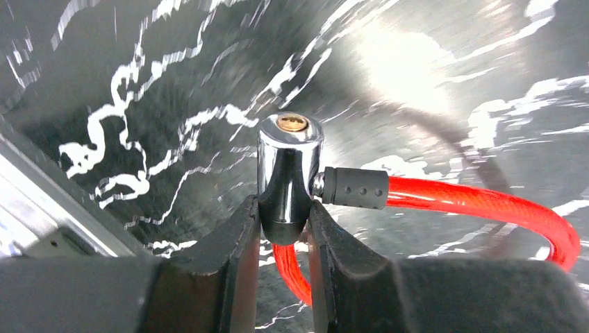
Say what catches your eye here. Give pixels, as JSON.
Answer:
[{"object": "red cable", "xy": [480, 209]}]

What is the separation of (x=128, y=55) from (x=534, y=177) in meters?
0.283

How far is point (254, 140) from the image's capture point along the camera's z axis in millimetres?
208

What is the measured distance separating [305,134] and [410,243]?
174 millimetres

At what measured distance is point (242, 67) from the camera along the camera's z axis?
18.7 cm

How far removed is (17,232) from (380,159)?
32.0 centimetres

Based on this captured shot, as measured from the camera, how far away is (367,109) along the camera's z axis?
193 millimetres

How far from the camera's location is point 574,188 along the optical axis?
206mm

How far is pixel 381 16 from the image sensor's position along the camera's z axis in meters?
0.169

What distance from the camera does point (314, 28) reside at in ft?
0.572

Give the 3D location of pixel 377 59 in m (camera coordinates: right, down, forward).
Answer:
(0.053, -0.066, 0.179)

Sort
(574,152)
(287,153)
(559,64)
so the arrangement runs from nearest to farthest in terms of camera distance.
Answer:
(287,153)
(559,64)
(574,152)

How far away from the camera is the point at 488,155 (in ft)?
0.656

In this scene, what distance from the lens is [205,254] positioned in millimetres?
77

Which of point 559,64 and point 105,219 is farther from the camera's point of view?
point 105,219

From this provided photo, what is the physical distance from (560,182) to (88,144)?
1.107ft

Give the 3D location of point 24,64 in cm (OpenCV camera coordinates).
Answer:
(-17.5, -7.0, 19.7)

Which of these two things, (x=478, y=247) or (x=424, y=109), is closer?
(x=424, y=109)
